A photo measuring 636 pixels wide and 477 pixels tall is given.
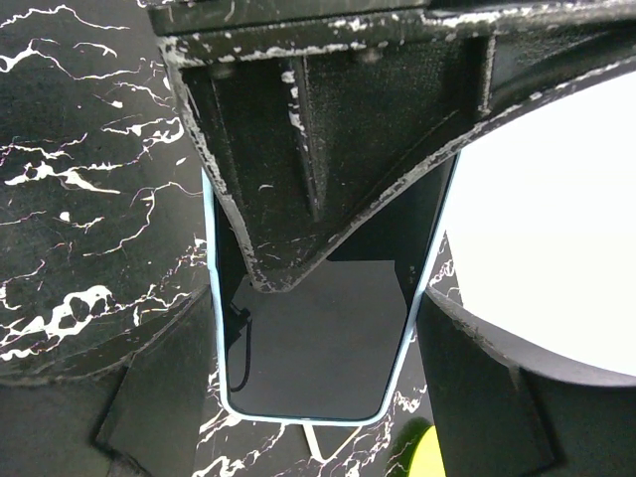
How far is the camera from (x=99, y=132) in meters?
0.273

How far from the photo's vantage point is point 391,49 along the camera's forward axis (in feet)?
0.252

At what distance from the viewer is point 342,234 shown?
0.108m

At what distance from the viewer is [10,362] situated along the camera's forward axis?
0.755ft

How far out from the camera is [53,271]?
0.248m

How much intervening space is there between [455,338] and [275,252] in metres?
0.054

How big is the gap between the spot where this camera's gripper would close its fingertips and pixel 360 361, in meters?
0.033

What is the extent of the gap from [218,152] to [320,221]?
0.107ft

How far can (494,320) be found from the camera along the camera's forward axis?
0.648 meters

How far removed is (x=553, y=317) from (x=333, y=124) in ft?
2.029

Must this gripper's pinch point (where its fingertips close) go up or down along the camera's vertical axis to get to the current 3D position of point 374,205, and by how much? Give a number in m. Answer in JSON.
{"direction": "up", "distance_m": 0.029}

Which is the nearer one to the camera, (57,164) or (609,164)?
(57,164)

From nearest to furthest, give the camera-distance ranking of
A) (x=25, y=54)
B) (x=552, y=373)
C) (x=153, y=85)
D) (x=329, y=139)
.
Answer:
(x=552, y=373) < (x=329, y=139) < (x=25, y=54) < (x=153, y=85)

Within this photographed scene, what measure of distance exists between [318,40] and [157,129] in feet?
0.900

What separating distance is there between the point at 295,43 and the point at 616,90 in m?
0.523

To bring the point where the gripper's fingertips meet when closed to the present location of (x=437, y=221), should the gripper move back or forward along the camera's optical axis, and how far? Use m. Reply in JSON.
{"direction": "back", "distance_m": 0.029}

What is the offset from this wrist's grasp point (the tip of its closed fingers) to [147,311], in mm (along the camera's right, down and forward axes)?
(-129, 32, 141)

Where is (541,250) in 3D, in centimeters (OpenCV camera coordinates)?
(31.7, 1.2, 56.0)

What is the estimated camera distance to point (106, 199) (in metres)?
0.274

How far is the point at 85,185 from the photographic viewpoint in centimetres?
26.5

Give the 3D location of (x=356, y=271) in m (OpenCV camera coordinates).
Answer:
(0.011, 0.010, 0.130)

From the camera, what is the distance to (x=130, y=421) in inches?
3.00

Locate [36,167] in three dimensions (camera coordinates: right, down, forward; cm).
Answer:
(-18.2, -4.8, 24.5)

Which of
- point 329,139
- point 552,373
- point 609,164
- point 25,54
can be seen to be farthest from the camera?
point 609,164

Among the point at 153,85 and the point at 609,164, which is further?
the point at 609,164

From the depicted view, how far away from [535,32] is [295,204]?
0.063 metres
